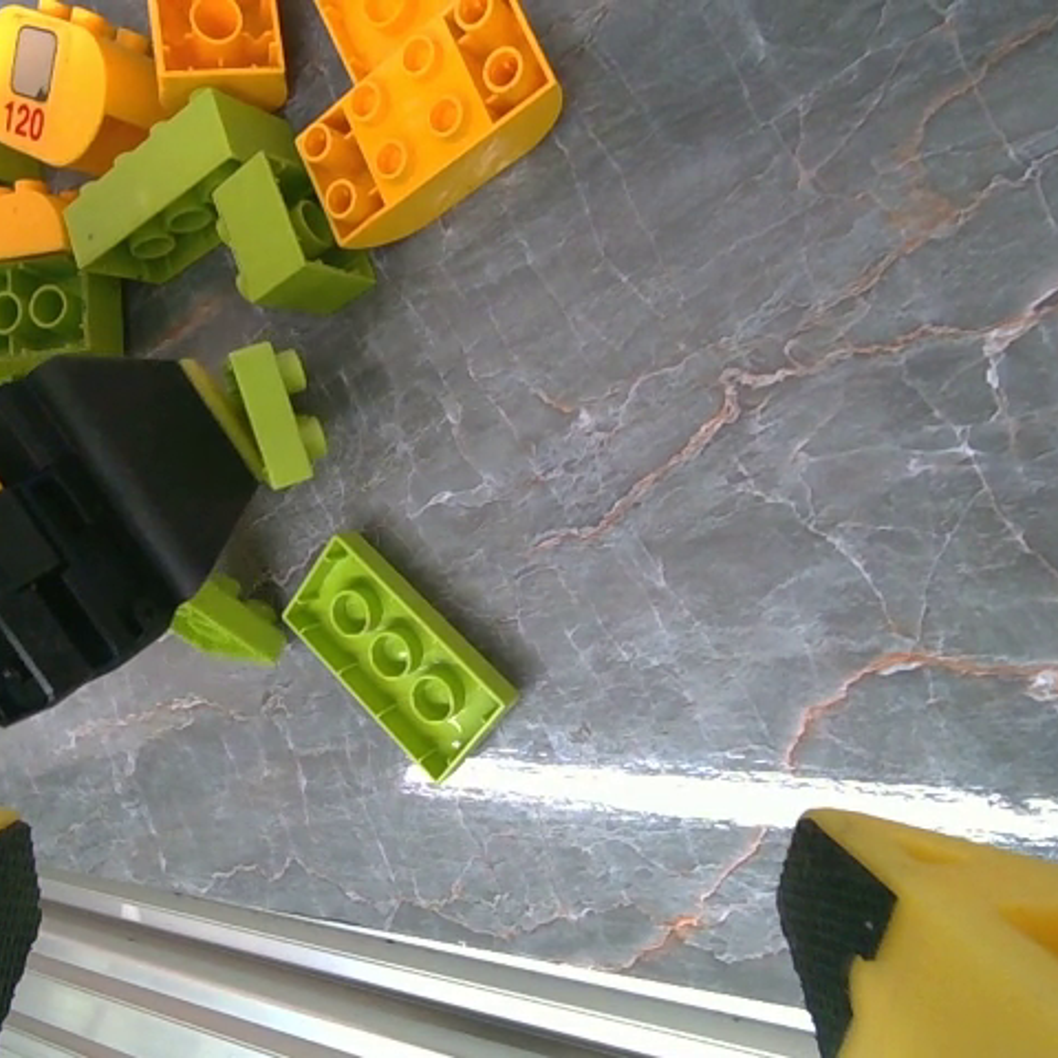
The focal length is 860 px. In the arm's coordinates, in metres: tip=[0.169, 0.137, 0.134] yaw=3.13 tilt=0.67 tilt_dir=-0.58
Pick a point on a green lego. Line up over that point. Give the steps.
Green lego: pixel (386, 644)
Where the gripper would land: (706, 627)
Offset right in the picture ≈ -0.081 m
Offset up in the picture ≈ -0.013 m
Picture right, in the arm's axes = (cos(yaw), sin(yaw)) = (cos(3.13), sin(3.13)) = (-1.000, 0.012)
Picture up, in the arm's axes = (-sin(yaw), cos(yaw)) = (-0.012, -1.000)
Move = offset right × picture right + offset up × picture up = -0.081 × (-1.000, 0.012) + (-0.013) × (-0.012, -1.000) = (0.081, 0.012) m
Goal = tip + move = (0.169, 0.137) + (0.081, 0.012) = (0.250, 0.149) m
Length of the move = √(0.081² + 0.012²) = 0.082 m
Lined up already (within 0.02 m)? 0.082 ≥ 0.02, so no
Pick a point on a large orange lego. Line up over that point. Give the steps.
Large orange lego: pixel (461, 100)
Where the gripper would land: (706, 627)
Offset right in the picture ≈ -0.051 m
Offset up in the picture ≈ 0.117 m
Picture right, in the arm's axes = (cos(yaw), sin(yaw)) = (cos(3.13), sin(3.13)) = (-1.000, 0.012)
Picture up, in the arm's axes = (-sin(yaw), cos(yaw)) = (-0.012, -1.000)
Move = offset right × picture right + offset up × picture up = -0.051 × (-1.000, 0.012) + 0.117 × (-0.012, -1.000) = (0.050, -0.118) m
Goal = tip + move = (0.169, 0.137) + (0.050, -0.118) = (0.219, 0.019) m
Length of the move = √(0.050² + (-0.118)²) = 0.128 m
Lined up already (within 0.02 m)? 0.128 ≥ 0.02, so no
